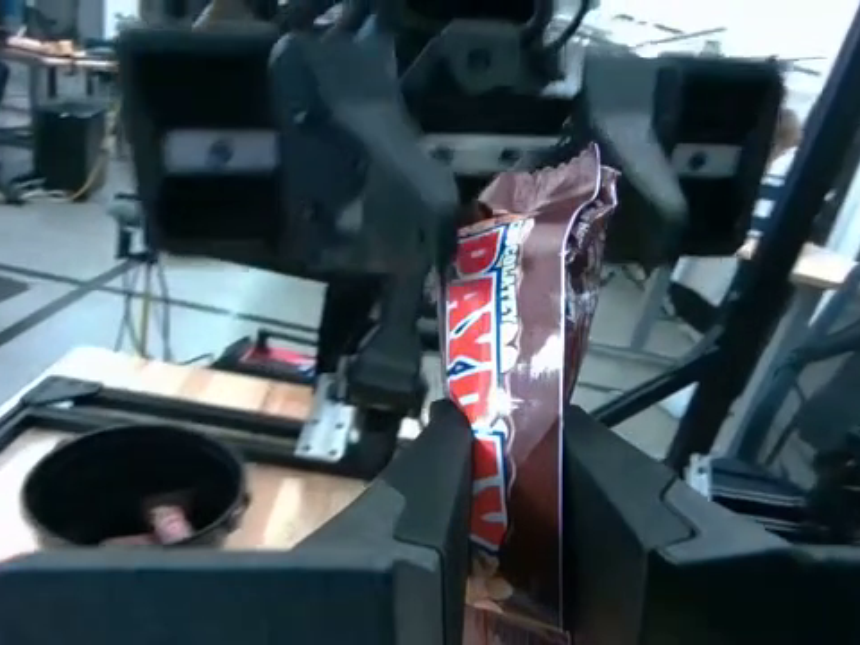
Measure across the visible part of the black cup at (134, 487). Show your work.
True size ≈ 9.3 cm
Endpoints: (134, 425), (135, 534)
Apparent size = √((135 - 134)² + (534 - 425)²) = 109 px
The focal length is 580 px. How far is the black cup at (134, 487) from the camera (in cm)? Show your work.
Distance = focal length · true size / apparent size = 580 · 9.3 / 109 = 49.5 cm
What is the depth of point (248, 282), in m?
3.362
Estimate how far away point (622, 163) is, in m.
0.123
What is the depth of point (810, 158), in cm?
53.9
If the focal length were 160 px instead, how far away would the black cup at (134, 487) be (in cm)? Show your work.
Distance = focal length · true size / apparent size = 160 · 9.3 / 109 = 13.7 cm
